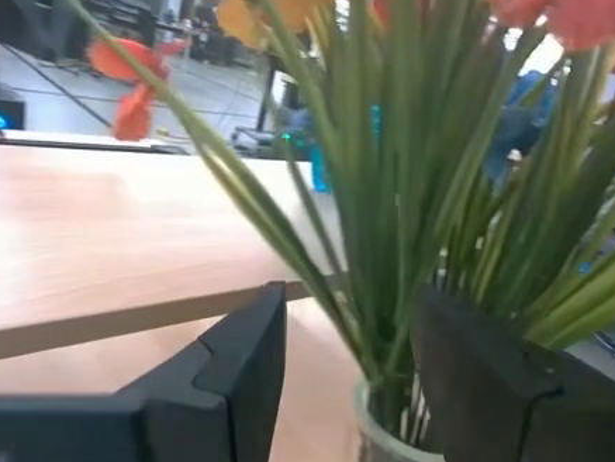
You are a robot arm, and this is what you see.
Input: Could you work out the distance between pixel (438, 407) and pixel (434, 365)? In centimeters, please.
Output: approx. 0.8 centimeters
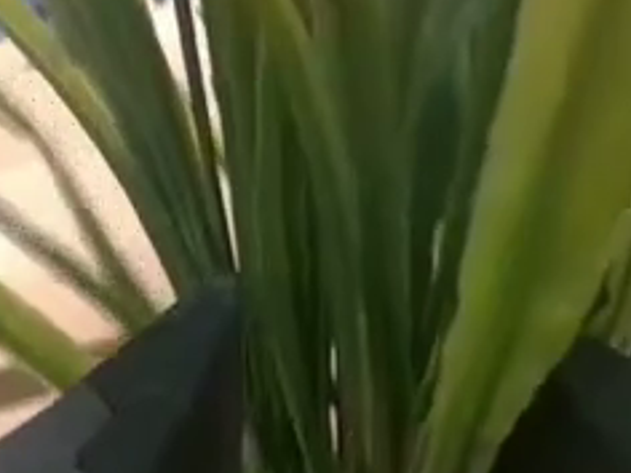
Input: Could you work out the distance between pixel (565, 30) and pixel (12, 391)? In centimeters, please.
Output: approx. 13.9 centimeters
